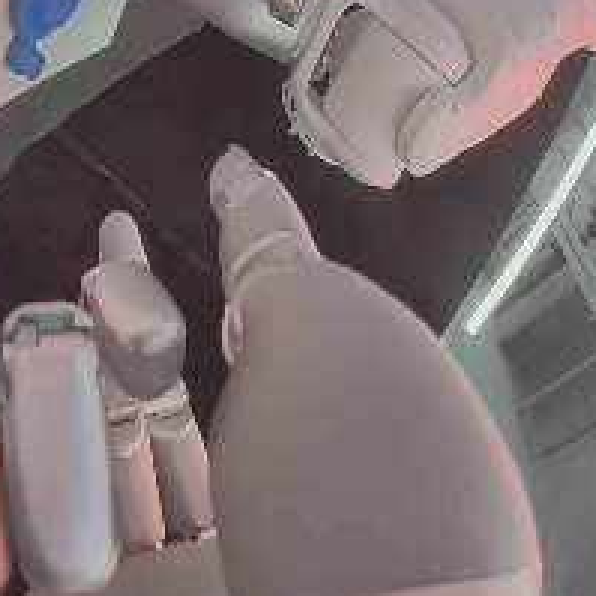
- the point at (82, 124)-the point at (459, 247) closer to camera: The point at (82, 124)
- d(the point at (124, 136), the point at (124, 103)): 69 mm
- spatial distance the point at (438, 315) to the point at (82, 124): 1196 mm
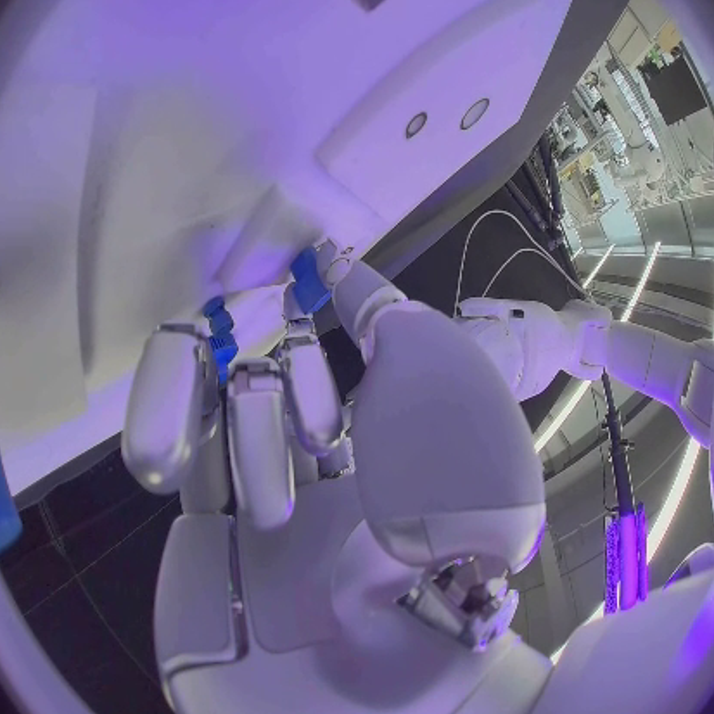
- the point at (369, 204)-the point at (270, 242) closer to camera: The point at (270, 242)
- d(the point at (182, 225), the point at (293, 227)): 55 mm
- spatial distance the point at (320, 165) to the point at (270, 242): 37 mm
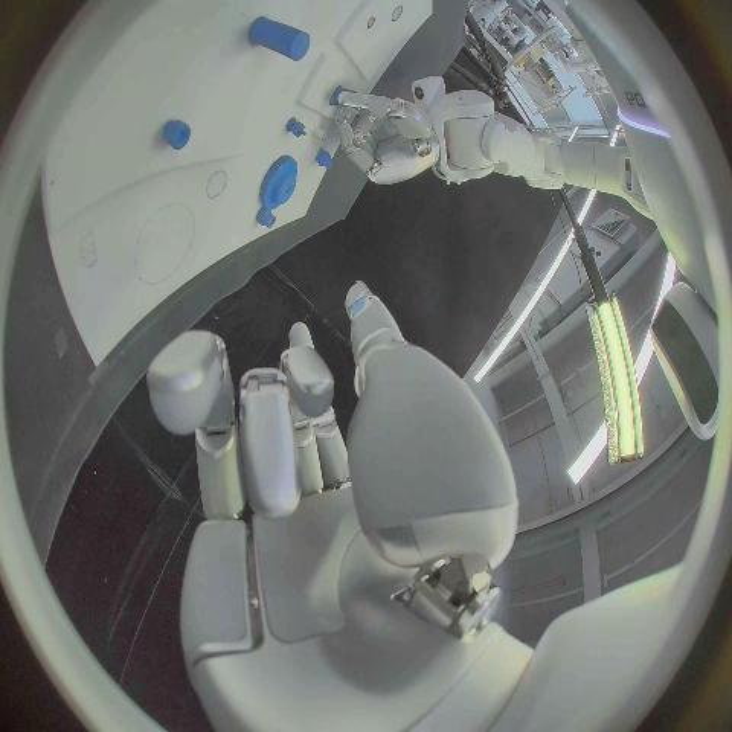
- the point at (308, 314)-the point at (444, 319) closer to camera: The point at (308, 314)
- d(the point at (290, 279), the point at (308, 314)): 196 mm
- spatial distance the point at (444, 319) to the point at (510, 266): 542 mm
